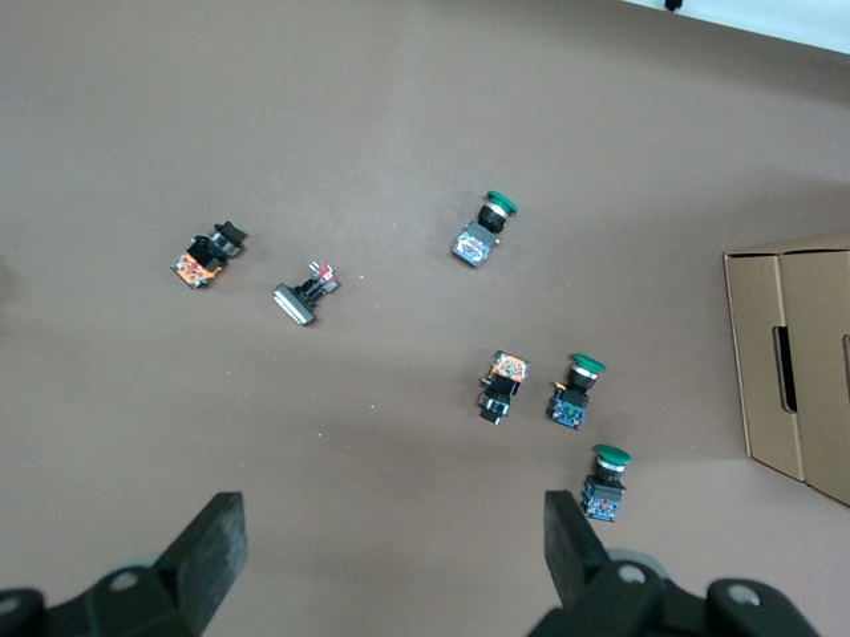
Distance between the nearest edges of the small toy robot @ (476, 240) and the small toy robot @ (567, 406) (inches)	5.8
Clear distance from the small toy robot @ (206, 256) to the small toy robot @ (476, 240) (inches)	8.7
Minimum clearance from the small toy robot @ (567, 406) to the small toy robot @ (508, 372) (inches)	1.5
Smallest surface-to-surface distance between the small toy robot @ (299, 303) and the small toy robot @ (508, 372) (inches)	7.4
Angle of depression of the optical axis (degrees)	86
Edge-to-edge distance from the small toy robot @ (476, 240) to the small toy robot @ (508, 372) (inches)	3.8
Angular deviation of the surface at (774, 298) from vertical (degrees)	1
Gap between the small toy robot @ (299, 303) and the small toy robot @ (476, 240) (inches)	5.1
